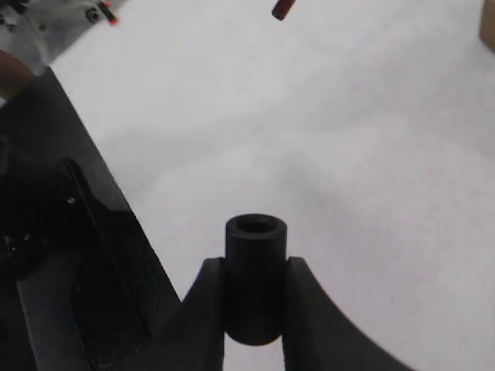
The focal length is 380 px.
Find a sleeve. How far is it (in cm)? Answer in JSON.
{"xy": [257, 278], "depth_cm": 10.2}
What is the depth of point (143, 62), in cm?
57.5
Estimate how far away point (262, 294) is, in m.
0.103
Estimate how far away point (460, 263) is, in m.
0.320
